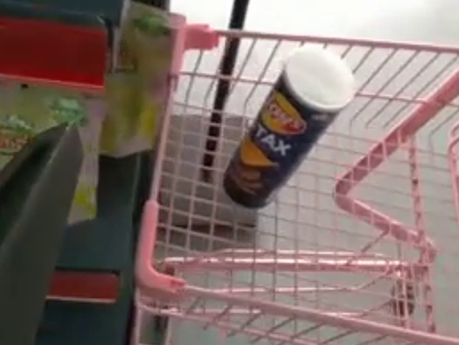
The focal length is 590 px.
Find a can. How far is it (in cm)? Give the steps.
Location: (315, 90)
Endpoints: (259, 111), (311, 146)
Span in the image = sqrt((311 - 259)**2 + (146 - 111)**2) = 63 px
Actual span ~ 5.9 cm
Depth = focal length * actual span / span in the image = 590 * 5.9 / 63 = 55.3 cm
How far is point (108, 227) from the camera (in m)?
0.726
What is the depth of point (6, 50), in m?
0.346
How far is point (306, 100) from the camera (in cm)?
51.3
